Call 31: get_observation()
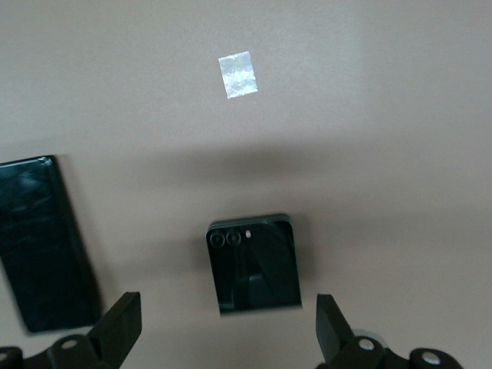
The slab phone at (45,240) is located nineteen centimetres from the end effector's fingertips.
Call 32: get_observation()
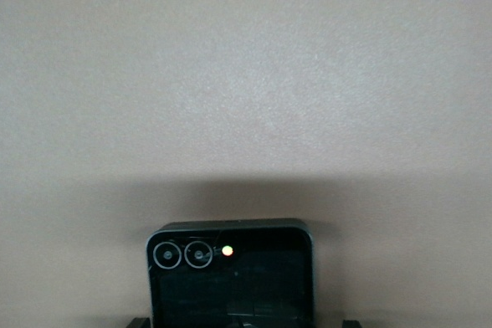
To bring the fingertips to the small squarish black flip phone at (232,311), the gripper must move zero centimetres left, two centimetres up and three centimetres back.
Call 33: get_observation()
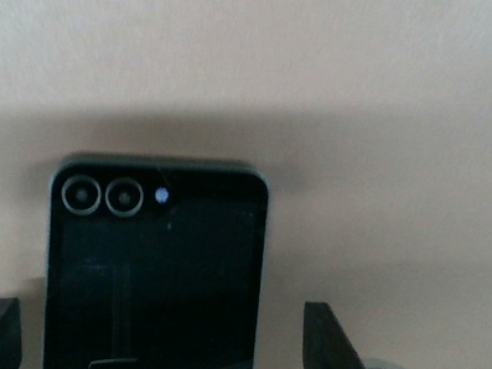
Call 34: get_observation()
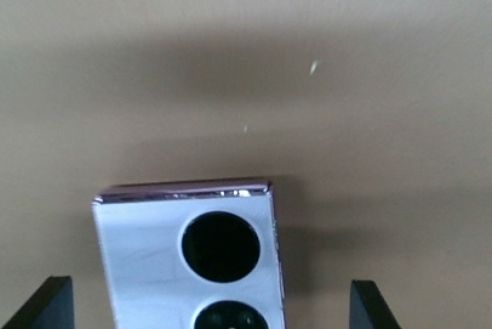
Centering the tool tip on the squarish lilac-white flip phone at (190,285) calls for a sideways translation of one centimetre left.
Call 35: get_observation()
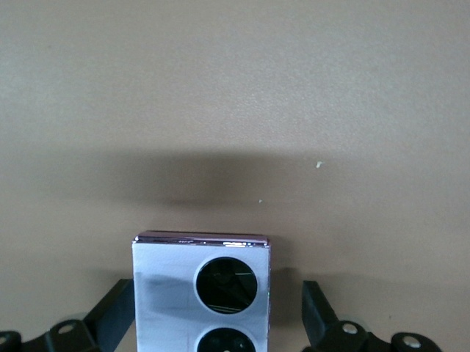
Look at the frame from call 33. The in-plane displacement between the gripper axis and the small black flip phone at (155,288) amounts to zero centimetres left and one centimetre up.
